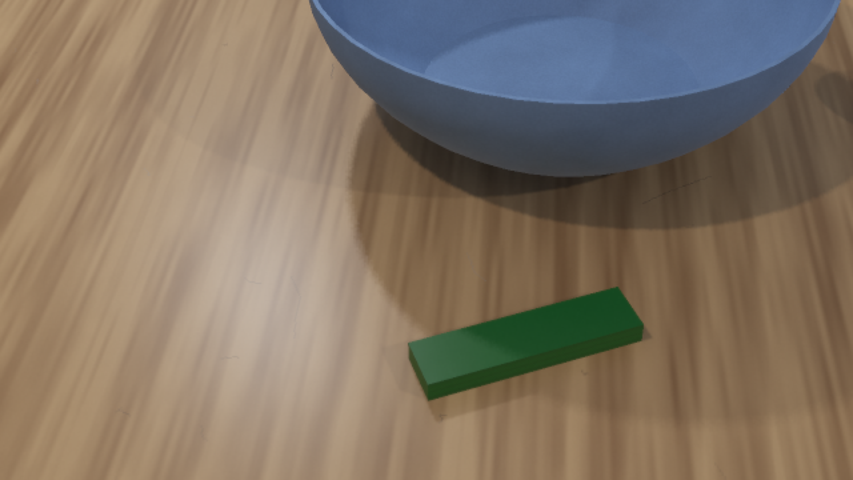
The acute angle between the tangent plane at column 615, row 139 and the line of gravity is 19°.
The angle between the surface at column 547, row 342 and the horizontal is 0°.
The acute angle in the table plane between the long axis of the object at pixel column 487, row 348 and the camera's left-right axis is 19°.
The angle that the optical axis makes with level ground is 42°.
